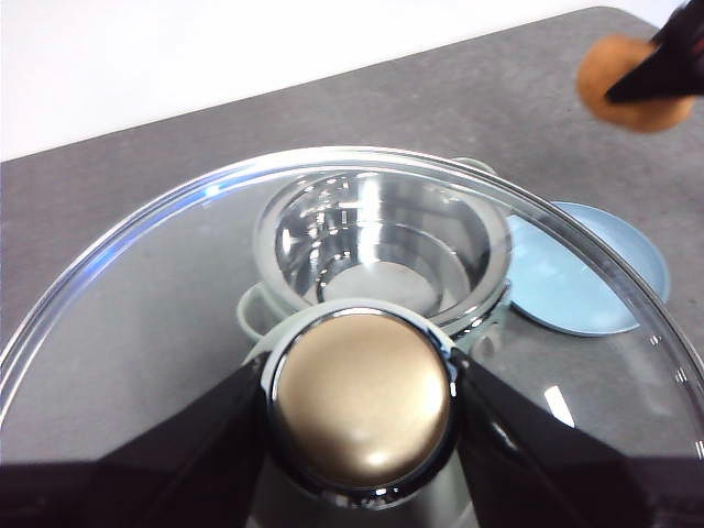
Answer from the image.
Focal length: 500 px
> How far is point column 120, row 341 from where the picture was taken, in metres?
0.544 m
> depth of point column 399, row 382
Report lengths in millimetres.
104 mm
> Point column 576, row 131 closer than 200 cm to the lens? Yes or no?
yes
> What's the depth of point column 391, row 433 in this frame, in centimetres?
9.9 cm
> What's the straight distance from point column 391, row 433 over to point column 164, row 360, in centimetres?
48.3 cm
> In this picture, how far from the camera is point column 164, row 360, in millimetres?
527 mm
